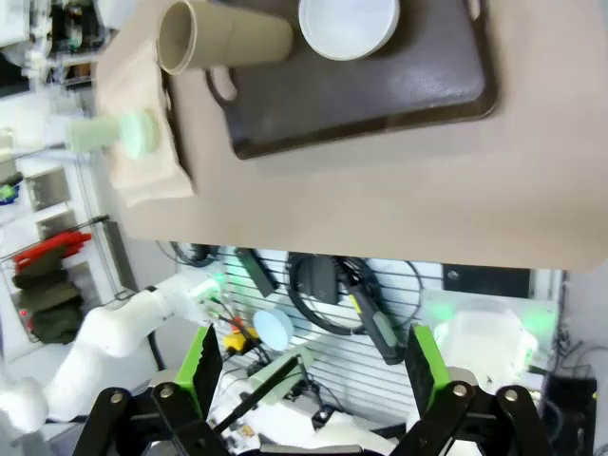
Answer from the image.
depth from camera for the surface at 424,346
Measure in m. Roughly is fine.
0.11 m.
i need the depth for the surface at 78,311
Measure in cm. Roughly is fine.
330 cm.
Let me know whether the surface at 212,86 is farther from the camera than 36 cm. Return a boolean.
True
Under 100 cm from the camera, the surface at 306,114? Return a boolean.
True
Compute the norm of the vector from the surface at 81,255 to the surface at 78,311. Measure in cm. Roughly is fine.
70 cm.
